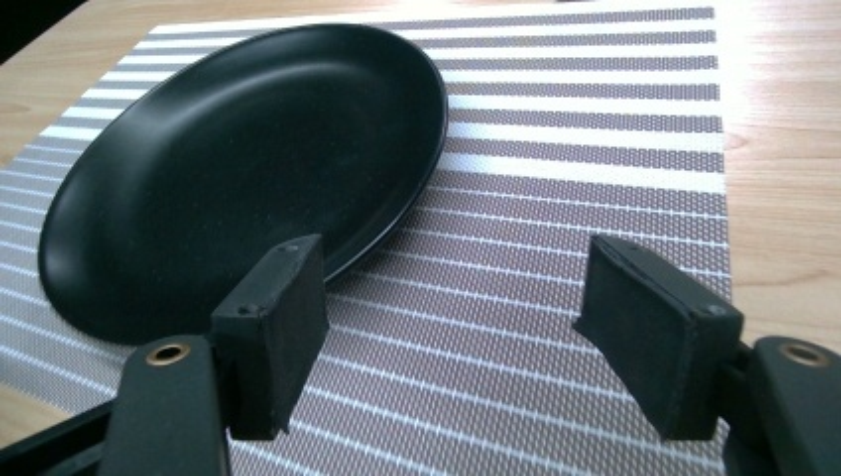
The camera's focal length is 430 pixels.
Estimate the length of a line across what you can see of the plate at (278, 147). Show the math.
Physical size ≈ 20.6 cm
Opposite edges: (41, 260), (445, 96)
Apparent size = √((445 − 41)² + (260 − 96)²) = 436 px
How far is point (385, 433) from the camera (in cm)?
14.8
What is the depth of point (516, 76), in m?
0.242
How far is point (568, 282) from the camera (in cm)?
16.4
